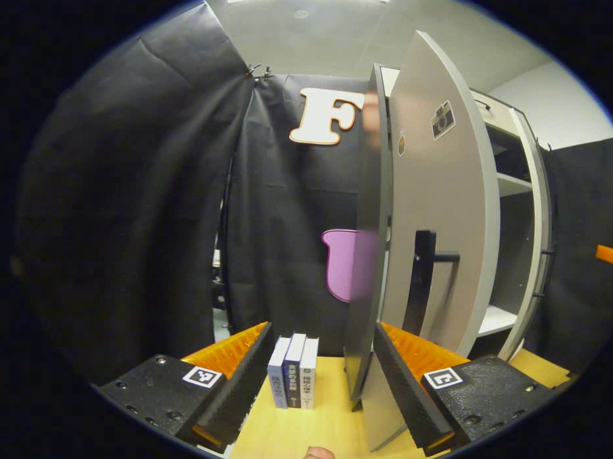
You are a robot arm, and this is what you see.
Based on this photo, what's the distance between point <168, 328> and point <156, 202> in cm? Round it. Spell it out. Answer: Forty-one centimetres.
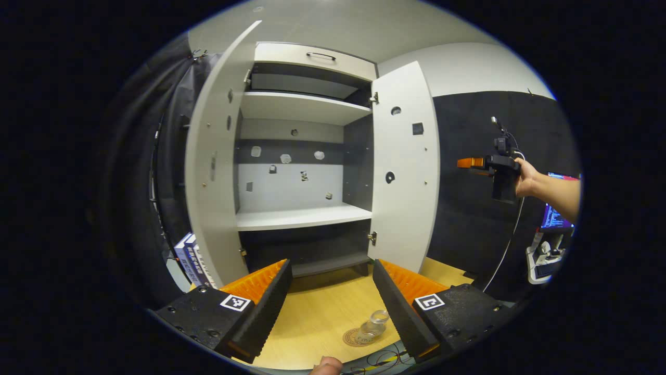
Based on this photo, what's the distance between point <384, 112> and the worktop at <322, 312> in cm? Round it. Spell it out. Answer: Seventy-seven centimetres.
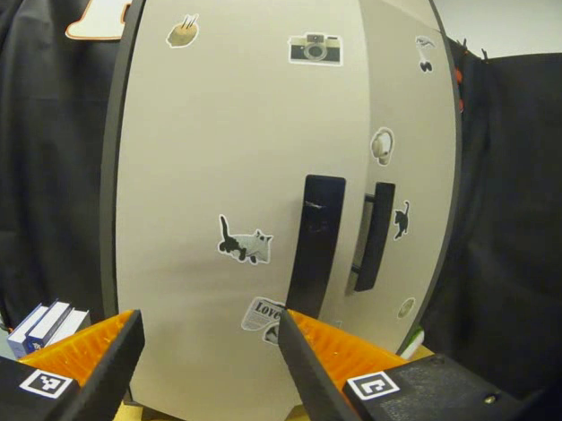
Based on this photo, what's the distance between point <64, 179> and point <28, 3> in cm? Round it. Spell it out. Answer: Fifty-nine centimetres.
